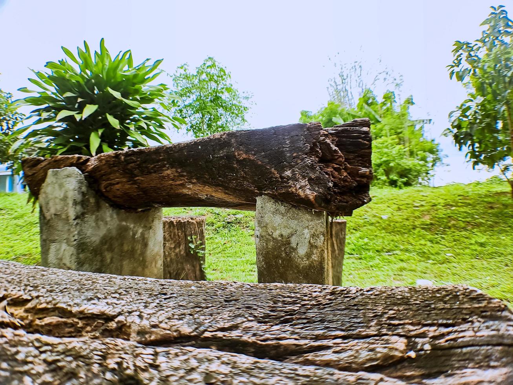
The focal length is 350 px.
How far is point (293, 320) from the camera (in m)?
0.857
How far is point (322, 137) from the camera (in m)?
1.387
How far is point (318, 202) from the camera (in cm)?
136.7
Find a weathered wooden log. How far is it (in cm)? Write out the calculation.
Position in the image: (232, 170)
Opposite edges: (24, 177), (371, 165)
Apparent size = √((371 − 24)² + (177 − 165)²) = 347 px
True size ≈ 143.6 cm
Depth = focal length × true size / apparent size = 350 × 143.6 / 347 = 144.8 cm
